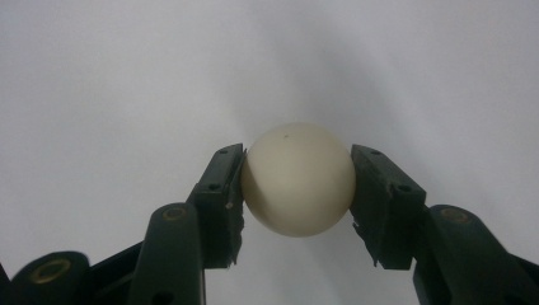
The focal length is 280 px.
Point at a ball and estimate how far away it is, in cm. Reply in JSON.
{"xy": [298, 173], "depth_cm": 7.2}
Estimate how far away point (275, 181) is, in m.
0.073
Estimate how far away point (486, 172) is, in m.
0.193
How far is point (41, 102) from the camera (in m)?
0.189
